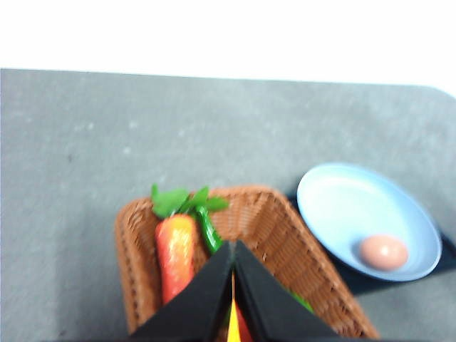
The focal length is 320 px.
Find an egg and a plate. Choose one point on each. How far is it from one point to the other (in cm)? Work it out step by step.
Egg: pixel (383, 252), depth ≈ 40.8 cm
Plate: pixel (349, 203), depth ≈ 51.3 cm
Difference in the image plane ≈ 5.1 cm
Depth difference = 51.3 − 40.8 = 10.5 cm
Straight-line distance = √(difference in the image plane² + depth difference²) = √(5.1² + 10.5²) = 11.7 cm
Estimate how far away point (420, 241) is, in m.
0.473
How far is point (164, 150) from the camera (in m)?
0.527
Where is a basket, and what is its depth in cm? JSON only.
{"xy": [260, 217], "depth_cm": 40.4}
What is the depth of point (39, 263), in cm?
33.7
